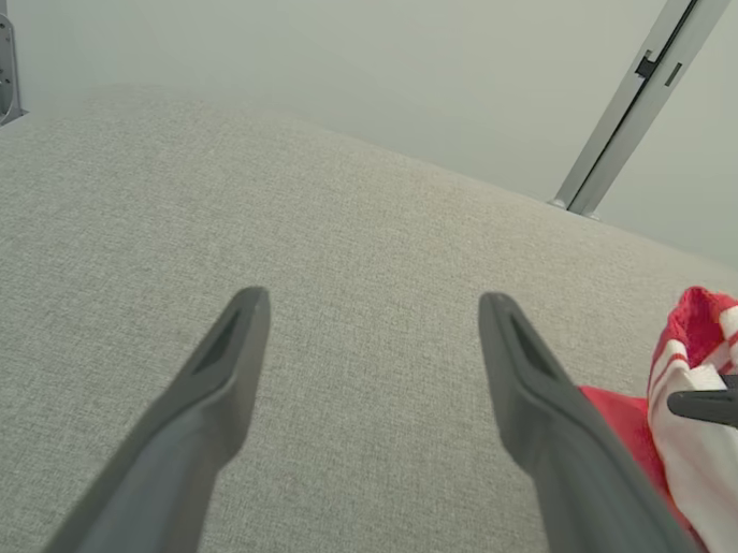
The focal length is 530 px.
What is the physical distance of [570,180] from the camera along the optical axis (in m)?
0.880

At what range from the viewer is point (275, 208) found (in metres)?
0.371

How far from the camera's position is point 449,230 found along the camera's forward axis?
1.363 feet

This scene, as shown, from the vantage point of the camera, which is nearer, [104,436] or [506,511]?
[104,436]

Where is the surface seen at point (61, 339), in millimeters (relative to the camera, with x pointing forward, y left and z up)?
(246, 148, -31)

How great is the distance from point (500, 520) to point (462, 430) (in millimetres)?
46

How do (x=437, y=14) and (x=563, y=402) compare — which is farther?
(x=437, y=14)

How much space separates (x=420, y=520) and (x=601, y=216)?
80.3 centimetres

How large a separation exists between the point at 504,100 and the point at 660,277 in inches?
17.75

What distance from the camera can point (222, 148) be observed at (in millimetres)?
423

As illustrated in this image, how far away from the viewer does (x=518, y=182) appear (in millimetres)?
891

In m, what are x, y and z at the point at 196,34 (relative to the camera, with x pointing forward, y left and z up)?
(0.813, 0.273, 0.382)

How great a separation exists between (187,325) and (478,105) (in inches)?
27.01

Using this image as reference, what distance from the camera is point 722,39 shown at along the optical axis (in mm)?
732

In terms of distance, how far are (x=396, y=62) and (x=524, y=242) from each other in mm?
482

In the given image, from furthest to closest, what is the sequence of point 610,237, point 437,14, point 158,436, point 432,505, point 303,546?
point 437,14 > point 610,237 > point 432,505 > point 303,546 > point 158,436

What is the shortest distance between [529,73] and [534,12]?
0.085m

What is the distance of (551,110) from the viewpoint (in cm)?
82.0

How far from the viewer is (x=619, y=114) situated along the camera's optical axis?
2.667ft

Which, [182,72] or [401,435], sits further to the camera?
[182,72]

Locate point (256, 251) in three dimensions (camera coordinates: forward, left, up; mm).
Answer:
(328, 71, 16)

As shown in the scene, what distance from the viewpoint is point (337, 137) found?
0.520m

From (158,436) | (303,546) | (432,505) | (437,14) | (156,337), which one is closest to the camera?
(158,436)
